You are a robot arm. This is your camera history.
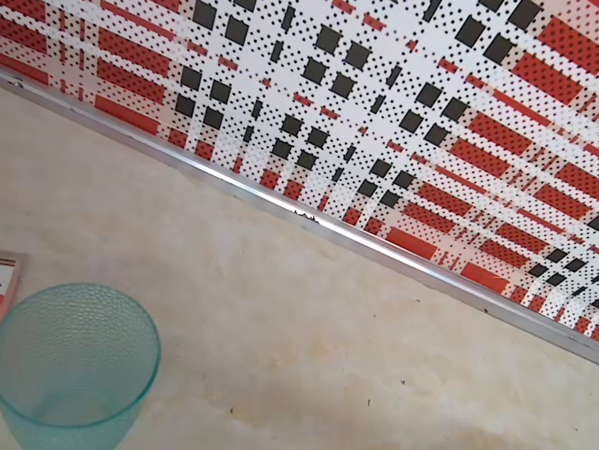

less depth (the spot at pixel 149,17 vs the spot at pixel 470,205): the spot at pixel 149,17
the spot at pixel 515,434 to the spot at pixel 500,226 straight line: 9.0 inches
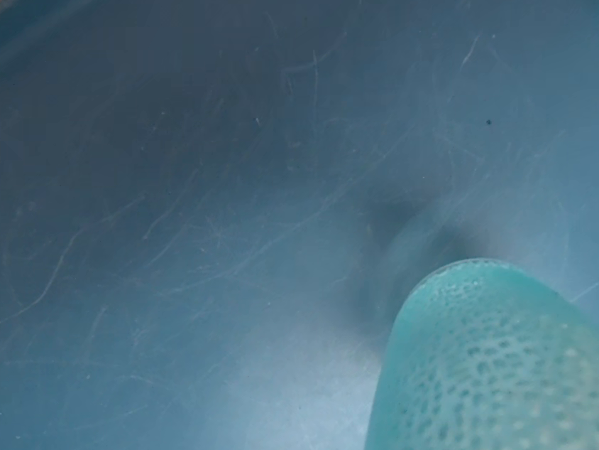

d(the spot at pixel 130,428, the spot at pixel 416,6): 7.2 inches
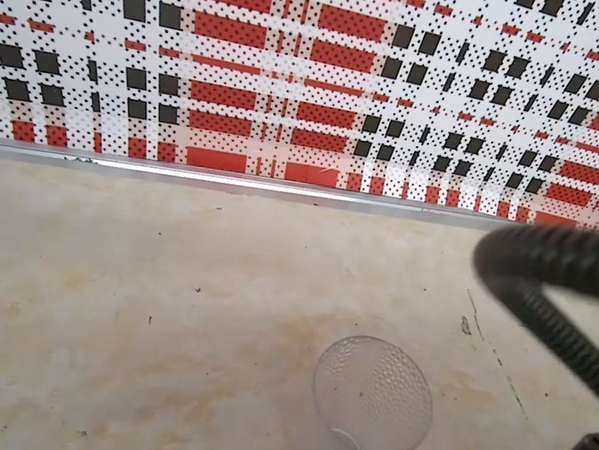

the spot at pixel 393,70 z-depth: 20.9 inches
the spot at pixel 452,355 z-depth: 17.4 inches
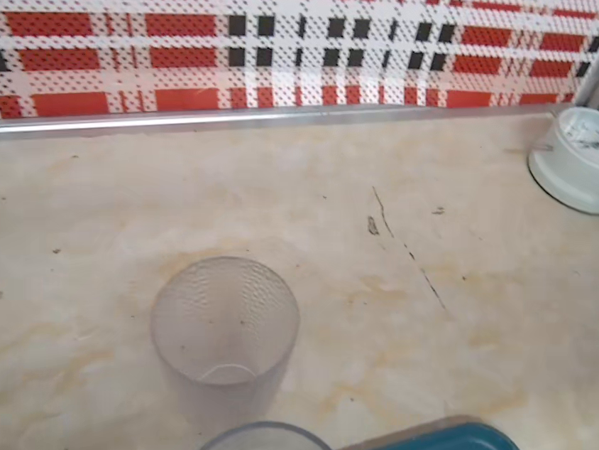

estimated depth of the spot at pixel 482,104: 25.7 inches
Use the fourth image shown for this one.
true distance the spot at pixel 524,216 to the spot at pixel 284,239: 10.1 inches
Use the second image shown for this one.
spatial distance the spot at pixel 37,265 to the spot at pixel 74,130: 1.8 inches
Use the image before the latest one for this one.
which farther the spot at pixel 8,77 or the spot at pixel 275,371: the spot at pixel 8,77
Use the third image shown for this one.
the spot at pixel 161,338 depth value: 15.4 inches
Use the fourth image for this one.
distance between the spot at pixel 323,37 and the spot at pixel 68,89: 10.8 inches
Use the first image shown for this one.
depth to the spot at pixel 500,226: 22.4 inches
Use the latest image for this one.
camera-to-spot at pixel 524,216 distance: 19.1 inches
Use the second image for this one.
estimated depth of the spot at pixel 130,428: 7.4 inches
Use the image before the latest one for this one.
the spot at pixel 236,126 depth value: 22.2 inches
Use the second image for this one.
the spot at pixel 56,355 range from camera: 7.3 inches
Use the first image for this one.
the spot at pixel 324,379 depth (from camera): 17.1 inches
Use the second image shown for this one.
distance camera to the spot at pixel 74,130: 6.9 inches
